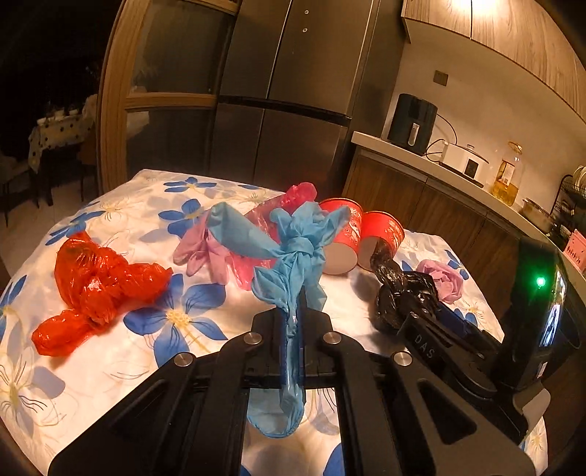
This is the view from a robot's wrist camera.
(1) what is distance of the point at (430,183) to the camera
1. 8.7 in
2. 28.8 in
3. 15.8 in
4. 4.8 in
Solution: 2
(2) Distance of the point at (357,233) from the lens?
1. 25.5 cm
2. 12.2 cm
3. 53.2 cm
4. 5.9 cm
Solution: 1
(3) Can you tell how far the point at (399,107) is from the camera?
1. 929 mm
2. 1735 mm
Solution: 1
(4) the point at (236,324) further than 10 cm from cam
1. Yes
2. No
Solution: 1
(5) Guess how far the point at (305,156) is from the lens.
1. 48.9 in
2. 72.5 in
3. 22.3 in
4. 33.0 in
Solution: 4
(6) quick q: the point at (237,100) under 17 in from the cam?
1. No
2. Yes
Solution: 1
